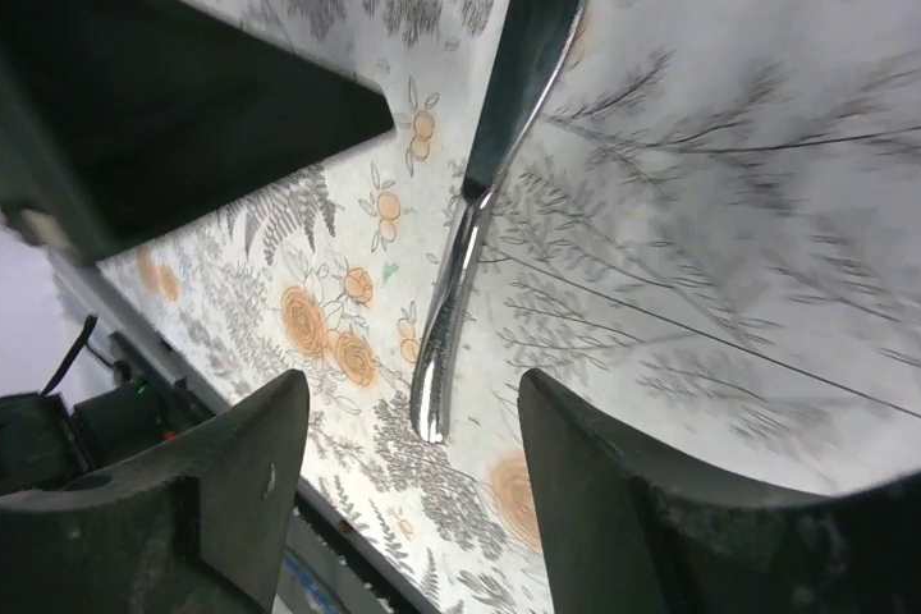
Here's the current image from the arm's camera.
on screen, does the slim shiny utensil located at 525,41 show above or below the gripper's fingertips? above
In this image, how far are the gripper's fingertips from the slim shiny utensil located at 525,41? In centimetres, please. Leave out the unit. 10.1
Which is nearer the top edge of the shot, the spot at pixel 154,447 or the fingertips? the fingertips
